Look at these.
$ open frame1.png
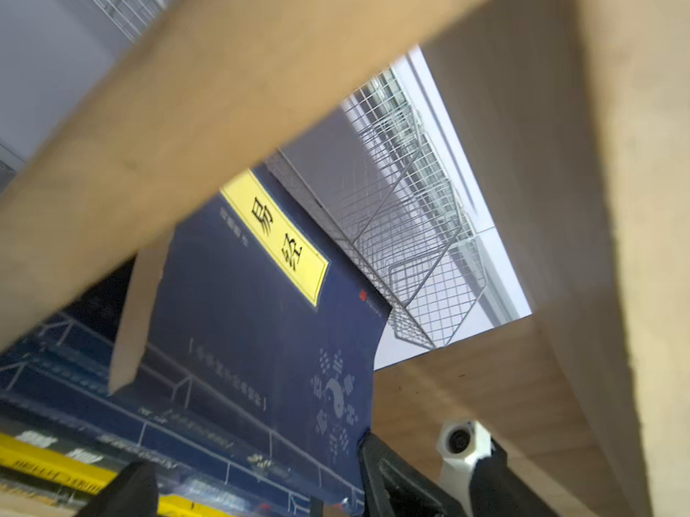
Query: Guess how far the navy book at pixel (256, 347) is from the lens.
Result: 6.8 inches
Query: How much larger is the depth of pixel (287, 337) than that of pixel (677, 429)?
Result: 3.7 inches
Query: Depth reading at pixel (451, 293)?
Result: 23.3 inches
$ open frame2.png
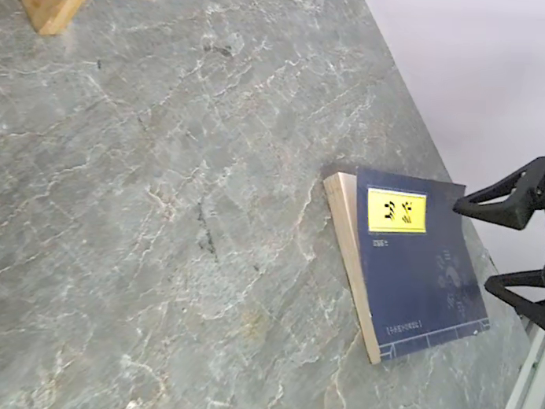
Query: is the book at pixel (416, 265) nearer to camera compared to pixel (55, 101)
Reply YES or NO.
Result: NO
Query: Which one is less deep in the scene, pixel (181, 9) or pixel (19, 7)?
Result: pixel (19, 7)
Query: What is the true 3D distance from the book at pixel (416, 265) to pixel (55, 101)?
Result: 12.0 inches
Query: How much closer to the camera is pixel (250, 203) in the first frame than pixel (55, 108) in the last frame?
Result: 2.9 inches
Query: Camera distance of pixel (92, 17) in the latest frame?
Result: 12.0 inches
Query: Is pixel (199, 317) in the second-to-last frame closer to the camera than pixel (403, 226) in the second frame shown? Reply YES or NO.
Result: YES
